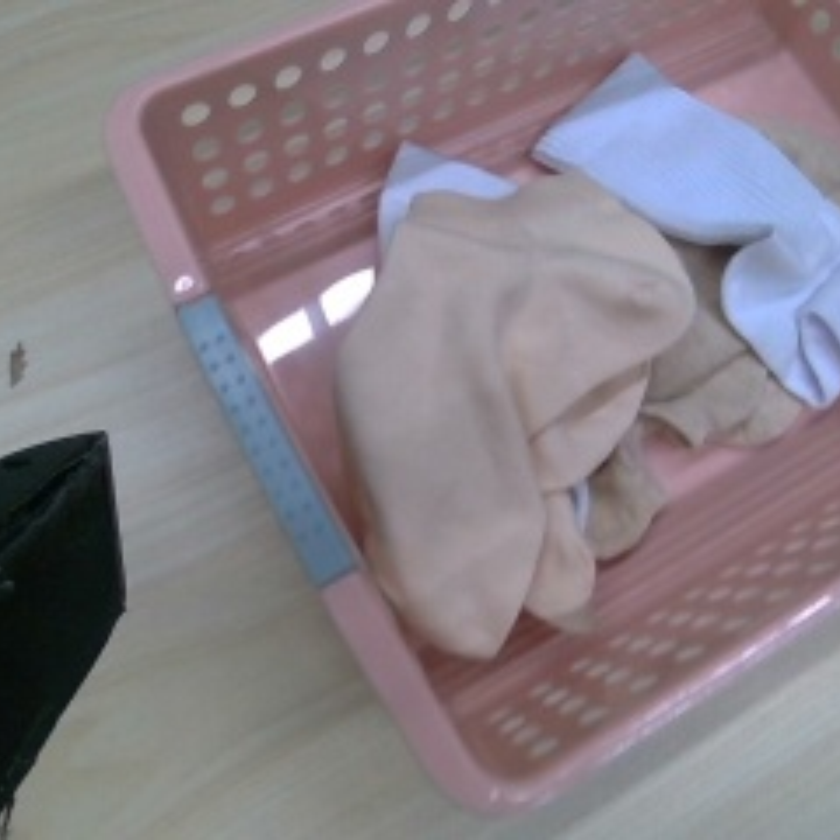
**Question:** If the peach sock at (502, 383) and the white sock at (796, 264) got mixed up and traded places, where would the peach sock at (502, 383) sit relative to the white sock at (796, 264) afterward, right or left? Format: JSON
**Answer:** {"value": "right"}

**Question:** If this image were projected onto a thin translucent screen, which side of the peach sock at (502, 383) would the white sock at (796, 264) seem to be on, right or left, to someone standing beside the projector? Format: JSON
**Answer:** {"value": "right"}

